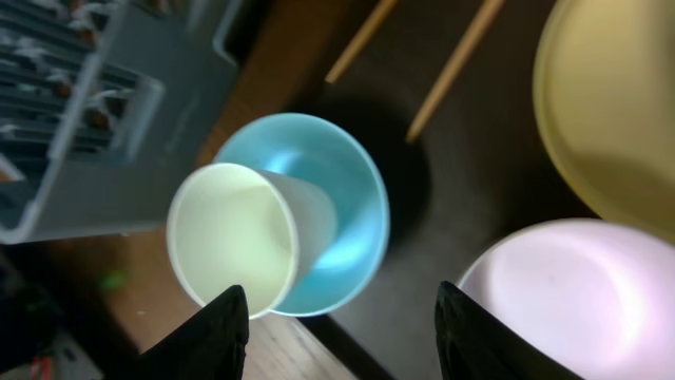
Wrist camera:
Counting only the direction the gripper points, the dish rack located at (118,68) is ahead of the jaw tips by 0.127 m.
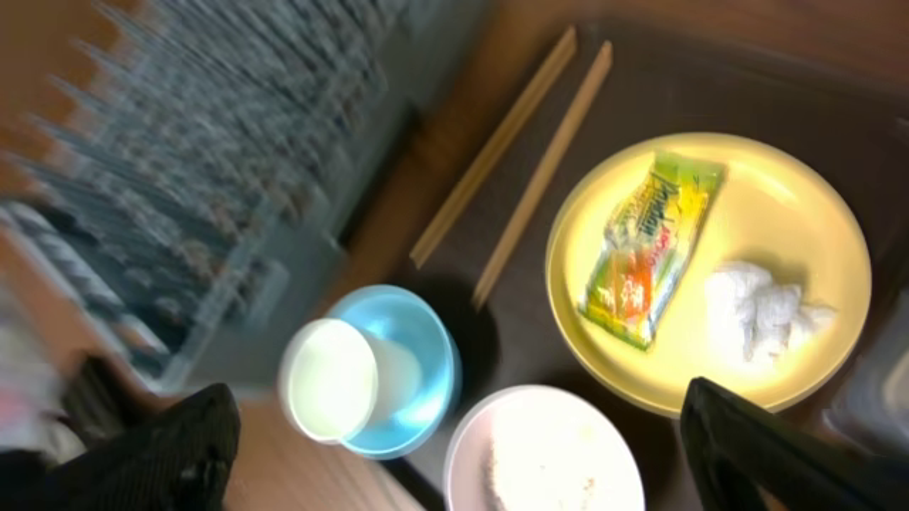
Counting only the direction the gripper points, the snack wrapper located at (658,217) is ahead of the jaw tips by 0.235 m.
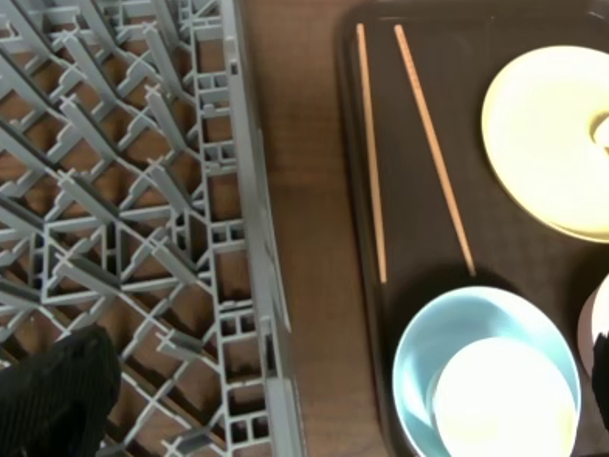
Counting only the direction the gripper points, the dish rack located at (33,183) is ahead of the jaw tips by 0.271 m.
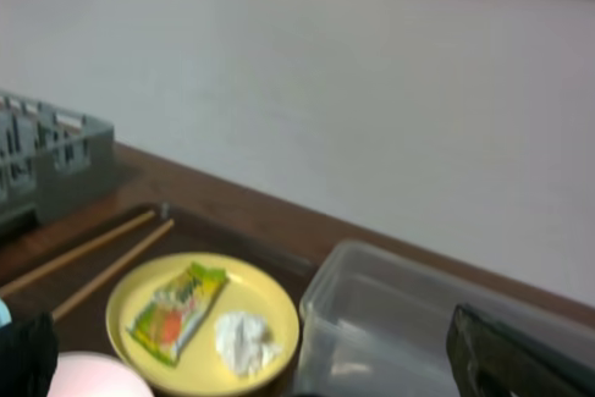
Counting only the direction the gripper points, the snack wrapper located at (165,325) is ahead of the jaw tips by 0.218 m.
